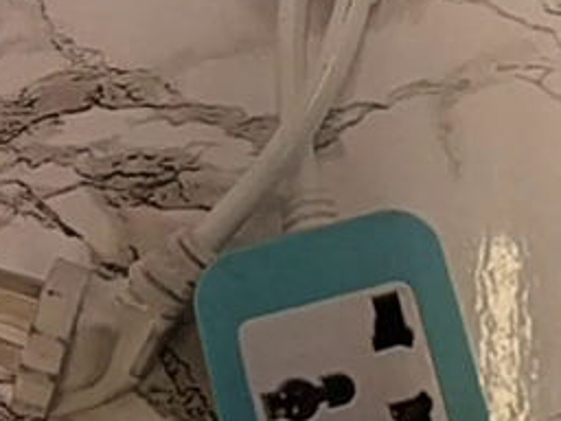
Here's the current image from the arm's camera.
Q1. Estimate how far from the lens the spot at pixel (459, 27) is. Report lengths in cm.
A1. Roughly 18.1 centimetres.

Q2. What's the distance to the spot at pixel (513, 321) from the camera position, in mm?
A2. 158 millimetres from the camera.

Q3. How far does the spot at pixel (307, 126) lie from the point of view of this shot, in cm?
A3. Approximately 18.0 centimetres.

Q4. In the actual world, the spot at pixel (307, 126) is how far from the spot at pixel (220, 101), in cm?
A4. I get 2.4 centimetres.

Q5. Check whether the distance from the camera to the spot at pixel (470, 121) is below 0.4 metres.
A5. yes

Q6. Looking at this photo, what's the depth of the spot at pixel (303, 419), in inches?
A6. The spot at pixel (303, 419) sits about 5.0 inches away.

